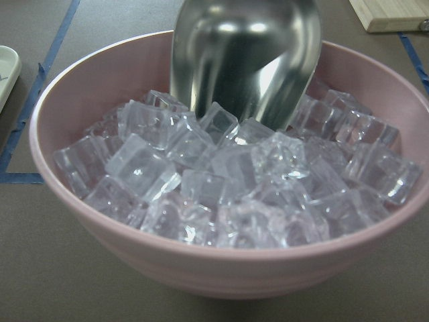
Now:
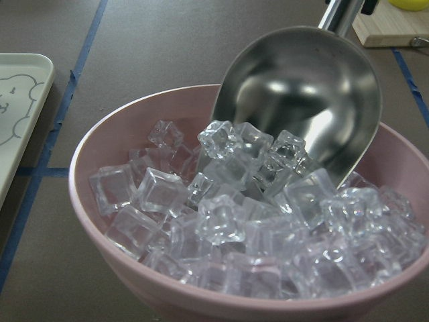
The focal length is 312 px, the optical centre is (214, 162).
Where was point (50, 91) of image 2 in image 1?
[15, 86]
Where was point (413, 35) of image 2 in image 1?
[422, 18]
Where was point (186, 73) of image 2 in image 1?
hidden
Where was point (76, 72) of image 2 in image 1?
[45, 65]
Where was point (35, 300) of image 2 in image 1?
out of view
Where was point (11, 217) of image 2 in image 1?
out of view
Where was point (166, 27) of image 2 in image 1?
[148, 14]
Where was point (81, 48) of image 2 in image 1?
[53, 39]
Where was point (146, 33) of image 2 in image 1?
[125, 21]
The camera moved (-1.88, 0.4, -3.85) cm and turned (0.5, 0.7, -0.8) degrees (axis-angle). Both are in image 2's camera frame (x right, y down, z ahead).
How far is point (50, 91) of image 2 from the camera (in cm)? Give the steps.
Same point in image 1: (15, 86)
Lens distortion: small
Without the rotation = (15, 86) rotated by (-0.5, -0.7, 0.8) degrees = (11, 85)
Shift in x = 11 − 50 = -39 px
Pixels from centre = 11 − 214 = -203 px
Depth = (focal length × move right − pixels from centre × move ahead) ÷ shift = (312 × (-1.88) − (-203) × (-3.85)) ÷ (-39) = (-586.56 − 781.55) ÷ (-39) = -1368.11 ÷ (-39) = 35.1 cm
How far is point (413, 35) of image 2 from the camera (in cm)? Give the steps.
Same point in image 1: (422, 18)
Lens distortion: small
Without the rotation = (422, 18) rotated by (-0.5, -0.7, 0.8) degrees = (418, 25)
Shift in y = 25 − 35 = -10 px
Pixels from centre = 25 − 162 = -137 px
Depth = (focal length × move down − pixels from centre × move ahead) ÷ shift = (312 × 0.4 − (-137) × (-3.85)) ÷ (-10) = (124.8 − 527.45) ÷ (-10) = -402.65 ÷ (-10) = 40.3 cm
